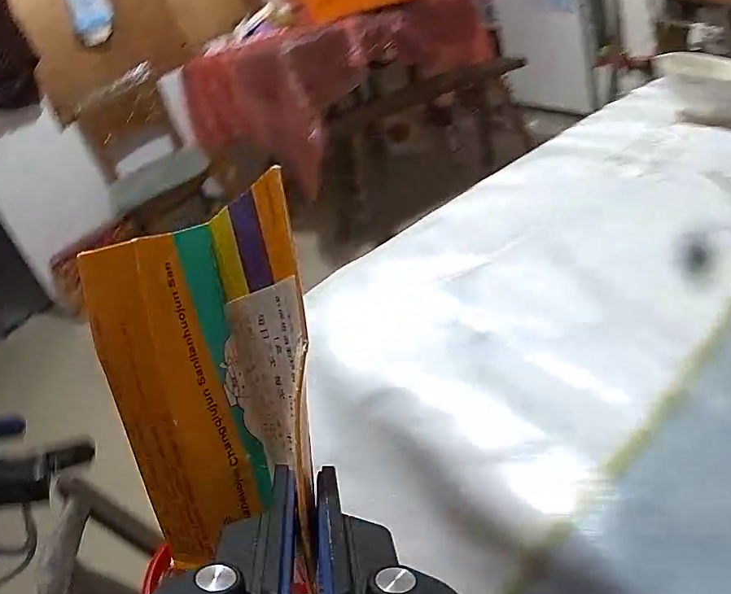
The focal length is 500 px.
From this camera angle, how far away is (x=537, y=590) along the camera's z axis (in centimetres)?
12.6

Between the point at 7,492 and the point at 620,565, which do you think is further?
the point at 7,492

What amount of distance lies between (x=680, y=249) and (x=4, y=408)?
2012 millimetres

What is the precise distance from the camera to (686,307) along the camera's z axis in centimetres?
17.0

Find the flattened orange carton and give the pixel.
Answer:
(198,355)

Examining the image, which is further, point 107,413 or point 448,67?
point 448,67

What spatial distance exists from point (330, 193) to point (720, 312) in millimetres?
1657

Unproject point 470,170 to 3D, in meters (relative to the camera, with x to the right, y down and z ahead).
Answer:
(0.331, -0.398, 1.512)

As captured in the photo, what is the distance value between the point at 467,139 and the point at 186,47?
3.760 ft

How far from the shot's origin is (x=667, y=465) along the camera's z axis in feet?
0.431

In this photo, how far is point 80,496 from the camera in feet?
1.585

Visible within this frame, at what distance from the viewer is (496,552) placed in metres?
0.135

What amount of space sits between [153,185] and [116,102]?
0.391 m

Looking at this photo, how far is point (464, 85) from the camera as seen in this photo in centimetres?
151.8

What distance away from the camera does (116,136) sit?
65.26 inches

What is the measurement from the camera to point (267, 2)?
1601mm

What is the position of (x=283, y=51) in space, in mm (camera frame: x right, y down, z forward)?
(-193, -643, 1178)

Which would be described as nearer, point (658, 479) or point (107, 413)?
point (658, 479)
